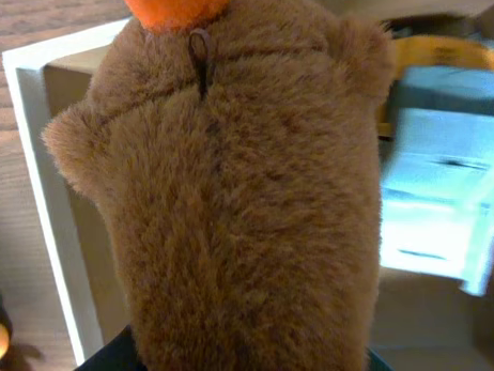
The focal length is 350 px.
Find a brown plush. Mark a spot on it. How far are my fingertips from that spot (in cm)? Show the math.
Where the fingertips would meet: at (237, 304), depth ≈ 9.5 cm
Brown plush: at (226, 172), depth ≈ 6.5 cm
Forward = object depth − fingertip depth = 6.5 − 9.5 = -3.0 cm
Right of the fingertips ≈ -0.2 cm
Down from the fingertips ≈ -3.6 cm
Straight-line distance = √(forward² + right² + down²) = √((-3.0)² + (-0.2)² + (-3.6)²) = 4.7 cm
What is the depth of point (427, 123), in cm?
12.0
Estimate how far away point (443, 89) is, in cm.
12.2
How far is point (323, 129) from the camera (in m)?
0.07
